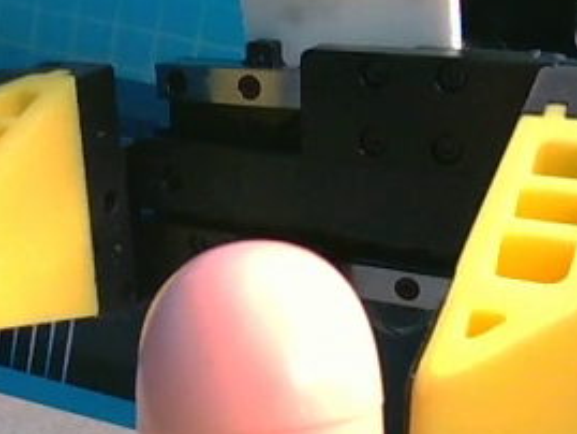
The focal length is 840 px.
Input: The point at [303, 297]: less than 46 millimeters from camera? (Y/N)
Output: N
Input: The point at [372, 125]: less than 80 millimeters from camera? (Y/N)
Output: N
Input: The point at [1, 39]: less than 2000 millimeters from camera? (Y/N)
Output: Y
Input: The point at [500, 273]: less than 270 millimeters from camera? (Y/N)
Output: Y
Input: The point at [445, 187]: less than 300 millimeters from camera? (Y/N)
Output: Y
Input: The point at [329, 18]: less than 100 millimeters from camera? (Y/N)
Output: N
